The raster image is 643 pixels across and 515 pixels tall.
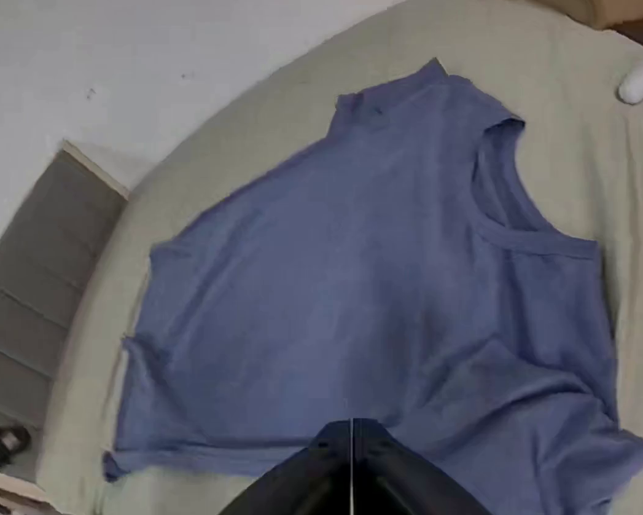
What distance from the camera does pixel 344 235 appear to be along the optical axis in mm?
389

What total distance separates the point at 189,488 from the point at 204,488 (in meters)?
0.031

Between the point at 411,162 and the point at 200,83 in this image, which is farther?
the point at 200,83

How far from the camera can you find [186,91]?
3.411 feet

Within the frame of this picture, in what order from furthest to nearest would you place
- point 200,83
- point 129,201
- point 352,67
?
1. point 129,201
2. point 200,83
3. point 352,67

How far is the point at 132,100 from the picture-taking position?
103.5 centimetres

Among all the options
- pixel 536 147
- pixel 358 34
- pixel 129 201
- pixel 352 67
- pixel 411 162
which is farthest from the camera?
pixel 129 201

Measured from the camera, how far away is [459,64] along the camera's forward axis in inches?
17.60

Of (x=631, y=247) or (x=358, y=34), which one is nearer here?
(x=631, y=247)

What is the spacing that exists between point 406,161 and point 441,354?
24.0 centimetres

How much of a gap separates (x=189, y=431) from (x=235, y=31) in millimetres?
1044

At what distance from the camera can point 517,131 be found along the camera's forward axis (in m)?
0.318

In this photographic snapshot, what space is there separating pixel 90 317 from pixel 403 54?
1.101m

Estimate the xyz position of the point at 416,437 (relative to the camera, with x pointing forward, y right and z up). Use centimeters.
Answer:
(22.4, 6.7, -13.0)

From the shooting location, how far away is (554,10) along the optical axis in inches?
15.52

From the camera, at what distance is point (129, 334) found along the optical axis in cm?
62.2

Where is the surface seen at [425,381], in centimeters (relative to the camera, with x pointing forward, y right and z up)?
(24.6, 7.9, -9.5)

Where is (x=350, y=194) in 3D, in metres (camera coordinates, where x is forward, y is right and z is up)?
(0.423, 0.036, 0.078)

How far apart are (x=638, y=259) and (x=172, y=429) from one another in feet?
1.698

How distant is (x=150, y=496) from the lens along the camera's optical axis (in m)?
0.365

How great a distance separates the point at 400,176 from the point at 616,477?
354 mm

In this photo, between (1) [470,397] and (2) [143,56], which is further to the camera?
(2) [143,56]

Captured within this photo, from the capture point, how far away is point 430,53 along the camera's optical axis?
0.514 m
